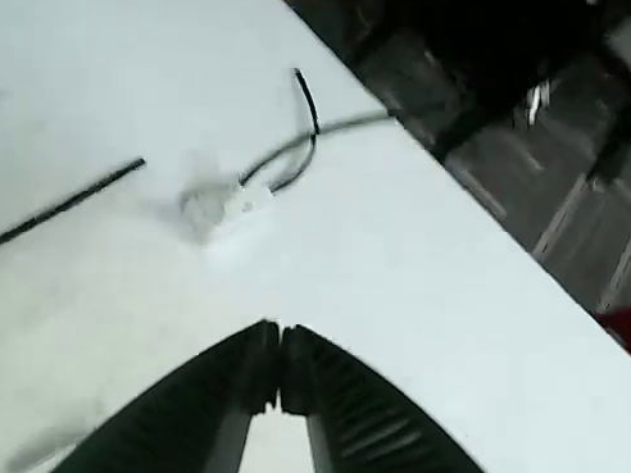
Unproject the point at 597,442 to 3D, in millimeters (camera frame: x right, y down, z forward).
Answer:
(215, 158, 454)

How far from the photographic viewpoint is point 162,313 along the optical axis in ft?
1.13

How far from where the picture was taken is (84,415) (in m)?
0.30

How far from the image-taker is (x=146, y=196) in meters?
0.37

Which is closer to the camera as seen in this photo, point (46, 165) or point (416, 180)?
point (46, 165)

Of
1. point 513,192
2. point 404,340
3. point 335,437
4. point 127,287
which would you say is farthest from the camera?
point 513,192

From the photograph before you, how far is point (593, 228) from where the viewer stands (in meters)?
1.71

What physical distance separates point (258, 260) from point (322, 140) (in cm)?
11.7

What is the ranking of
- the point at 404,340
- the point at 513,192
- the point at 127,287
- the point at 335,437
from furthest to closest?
the point at 513,192
the point at 404,340
the point at 127,287
the point at 335,437

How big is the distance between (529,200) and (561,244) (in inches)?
5.75

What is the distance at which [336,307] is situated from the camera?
0.40 m

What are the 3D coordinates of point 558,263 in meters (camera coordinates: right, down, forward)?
(0.652, 0.073, 1.597)

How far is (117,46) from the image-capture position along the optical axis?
0.40 m

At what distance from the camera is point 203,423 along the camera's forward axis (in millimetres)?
94

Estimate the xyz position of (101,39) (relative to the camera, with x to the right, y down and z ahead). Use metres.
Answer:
(-0.146, -0.135, 0.396)

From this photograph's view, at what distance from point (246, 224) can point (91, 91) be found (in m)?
0.13

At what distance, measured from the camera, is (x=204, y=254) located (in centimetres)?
37.0

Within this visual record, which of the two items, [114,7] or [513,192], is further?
[513,192]

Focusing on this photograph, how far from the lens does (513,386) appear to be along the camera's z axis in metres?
0.44

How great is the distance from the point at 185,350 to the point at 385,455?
268 millimetres

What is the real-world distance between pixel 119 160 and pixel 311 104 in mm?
156

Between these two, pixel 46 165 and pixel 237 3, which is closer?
pixel 46 165

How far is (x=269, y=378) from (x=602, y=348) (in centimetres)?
45.1
